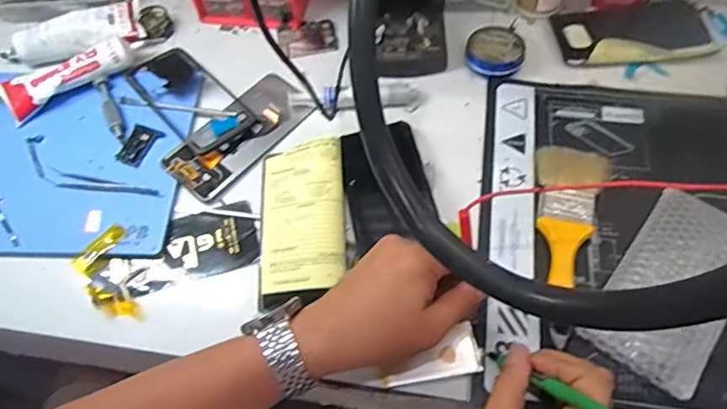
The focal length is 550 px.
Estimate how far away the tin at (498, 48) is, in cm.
59.6
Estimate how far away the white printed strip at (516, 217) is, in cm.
51.2
